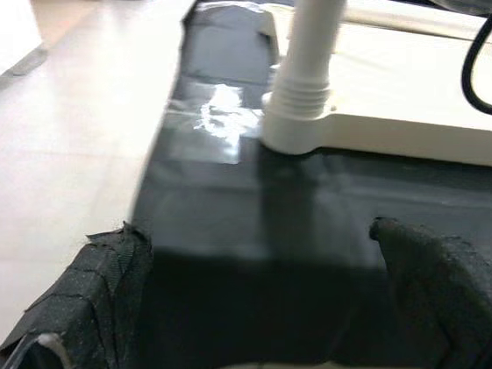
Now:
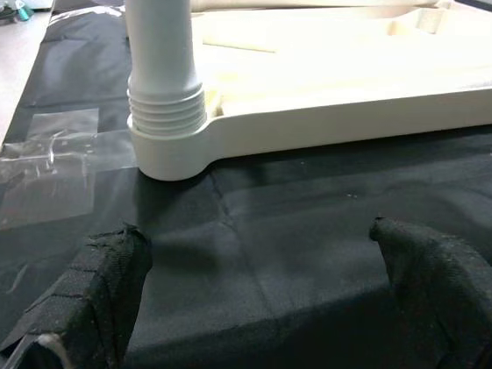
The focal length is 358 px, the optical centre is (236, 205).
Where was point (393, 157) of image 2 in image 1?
[486, 180]
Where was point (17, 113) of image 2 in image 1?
[178, 78]
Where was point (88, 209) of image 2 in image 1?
[231, 160]
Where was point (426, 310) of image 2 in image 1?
on the gripper
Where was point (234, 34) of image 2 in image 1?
[358, 47]
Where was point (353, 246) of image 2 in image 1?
hidden
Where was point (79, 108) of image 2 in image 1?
[223, 84]
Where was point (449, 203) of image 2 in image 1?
out of view
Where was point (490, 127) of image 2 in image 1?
out of view
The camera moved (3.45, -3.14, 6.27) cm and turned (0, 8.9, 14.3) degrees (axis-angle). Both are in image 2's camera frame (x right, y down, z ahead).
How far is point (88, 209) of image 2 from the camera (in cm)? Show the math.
Match in image 1: (231, 160)
Lens distortion: small
Corrected for the turn = (231, 160) rotated by (0, -8.9, -14.3) degrees = (164, 169)
Parallax in x = 164 − 88 = 76 px
Pixels from centre = 164 − 236 = -72 px
Depth = (focal length × move right − pixels from centre × move ahead) ÷ parallax = (358 × 3.45 − (-72) × 6.27) ÷ 76 = (1235.1 − (-451.44)) ÷ 76 = 1686.54 ÷ 76 = 22.2 cm
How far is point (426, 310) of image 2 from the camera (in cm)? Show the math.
Match in image 1: it moves with the camera, so can't triangulate
Depth by eye ≈ 7.7 cm
